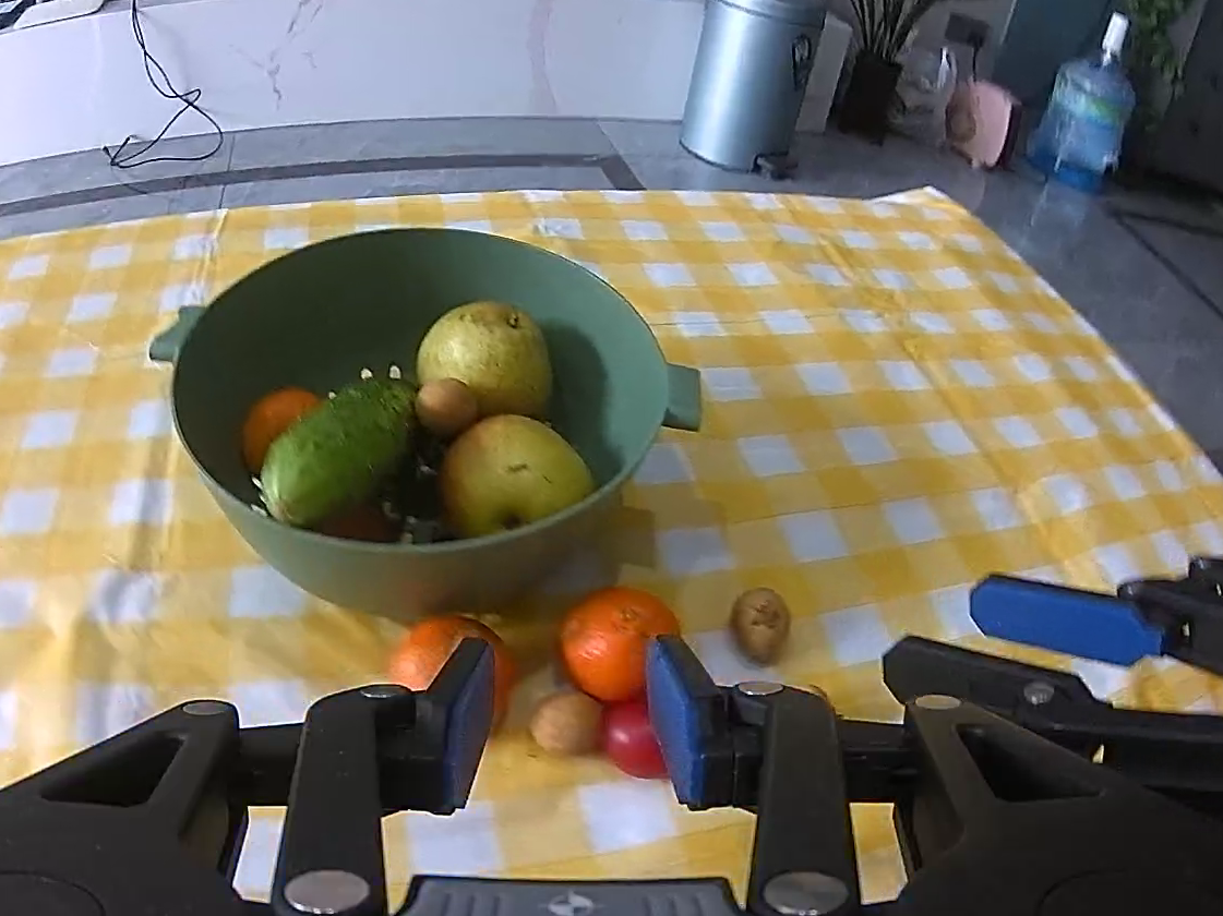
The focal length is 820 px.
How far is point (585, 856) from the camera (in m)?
0.255
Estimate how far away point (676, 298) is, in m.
0.499
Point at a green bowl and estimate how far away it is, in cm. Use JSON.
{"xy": [303, 529], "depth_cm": 24.0}
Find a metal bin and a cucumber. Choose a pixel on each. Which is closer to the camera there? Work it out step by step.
Metal bin: at (750, 73), depth ~ 144.9 cm
Cucumber: at (339, 453), depth ~ 24.7 cm
Compare the depths: 24.7 < 144.9
Closer: cucumber
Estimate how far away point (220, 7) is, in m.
1.291
